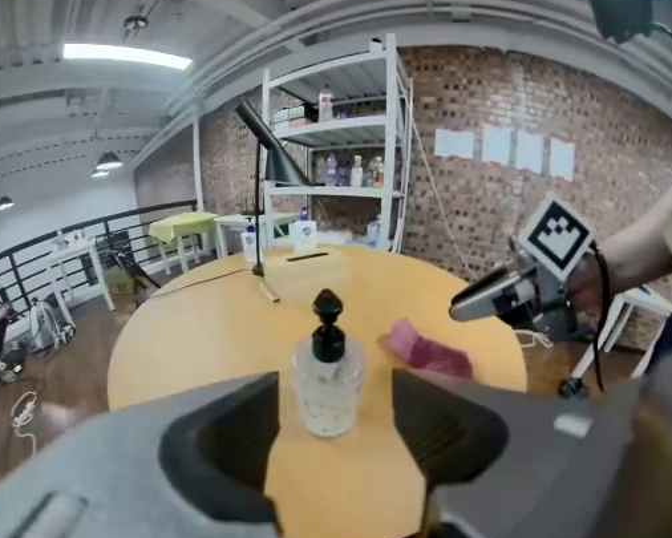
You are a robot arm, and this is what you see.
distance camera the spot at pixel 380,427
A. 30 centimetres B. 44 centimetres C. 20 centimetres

C. 20 centimetres

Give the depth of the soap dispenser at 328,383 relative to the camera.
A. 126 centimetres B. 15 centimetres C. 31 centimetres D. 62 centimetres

B. 15 centimetres

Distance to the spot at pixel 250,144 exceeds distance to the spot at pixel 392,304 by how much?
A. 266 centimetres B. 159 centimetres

B. 159 centimetres

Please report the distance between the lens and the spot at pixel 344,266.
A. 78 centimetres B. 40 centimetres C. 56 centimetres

C. 56 centimetres

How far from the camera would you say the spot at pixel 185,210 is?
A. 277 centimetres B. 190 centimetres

A. 277 centimetres

